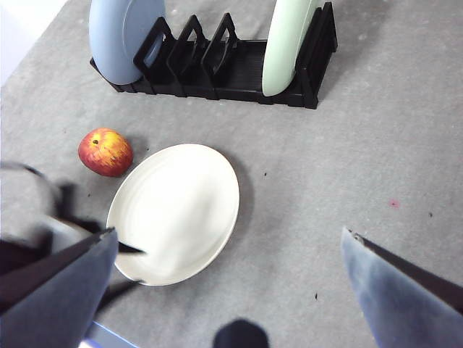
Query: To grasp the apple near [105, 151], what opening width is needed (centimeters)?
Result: 7.8 cm
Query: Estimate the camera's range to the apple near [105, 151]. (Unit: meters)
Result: 0.487 m
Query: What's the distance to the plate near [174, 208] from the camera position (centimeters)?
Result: 46.7 cm
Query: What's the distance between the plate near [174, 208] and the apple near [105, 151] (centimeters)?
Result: 13.6 cm
